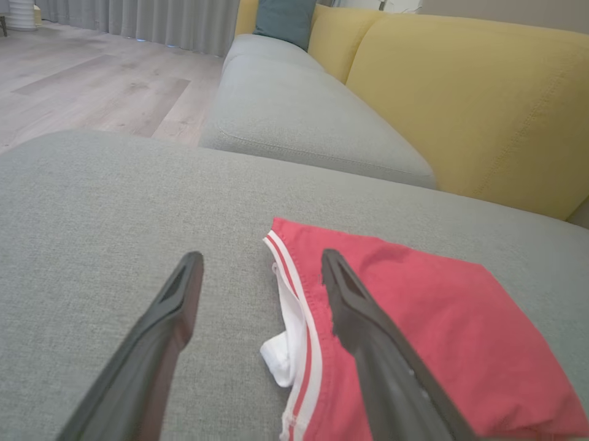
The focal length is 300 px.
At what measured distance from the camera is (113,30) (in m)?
3.047

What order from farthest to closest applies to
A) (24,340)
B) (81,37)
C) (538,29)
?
1. (81,37)
2. (538,29)
3. (24,340)

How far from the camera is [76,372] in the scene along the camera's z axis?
15.5 centimetres

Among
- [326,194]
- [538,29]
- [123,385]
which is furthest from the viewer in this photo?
[538,29]

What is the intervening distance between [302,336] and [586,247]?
1.809 feet

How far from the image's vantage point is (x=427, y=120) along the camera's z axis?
0.897 meters

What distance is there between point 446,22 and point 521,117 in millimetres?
526

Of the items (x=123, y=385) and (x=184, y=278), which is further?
(x=184, y=278)

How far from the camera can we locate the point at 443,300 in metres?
0.231

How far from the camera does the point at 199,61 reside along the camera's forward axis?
9.378 ft

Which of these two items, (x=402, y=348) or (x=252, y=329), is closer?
(x=402, y=348)

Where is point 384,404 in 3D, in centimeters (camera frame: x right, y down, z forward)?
(1.9, 4.0, 6.5)

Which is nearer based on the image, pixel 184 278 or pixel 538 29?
pixel 184 278

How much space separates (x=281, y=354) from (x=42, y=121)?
1.494 metres

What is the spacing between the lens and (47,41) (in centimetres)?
222.5

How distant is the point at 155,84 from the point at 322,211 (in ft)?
6.683

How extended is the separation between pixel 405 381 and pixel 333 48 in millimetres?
2122

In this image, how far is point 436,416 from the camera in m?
0.057

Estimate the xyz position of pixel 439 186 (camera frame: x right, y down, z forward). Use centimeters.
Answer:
(36.7, -8.6, 80.9)

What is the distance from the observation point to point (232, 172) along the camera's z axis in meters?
0.390

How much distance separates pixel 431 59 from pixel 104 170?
97.1cm

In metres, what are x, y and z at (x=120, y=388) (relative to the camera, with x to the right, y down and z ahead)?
(-0.035, 0.034, 0.054)

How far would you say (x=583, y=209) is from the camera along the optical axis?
765 millimetres
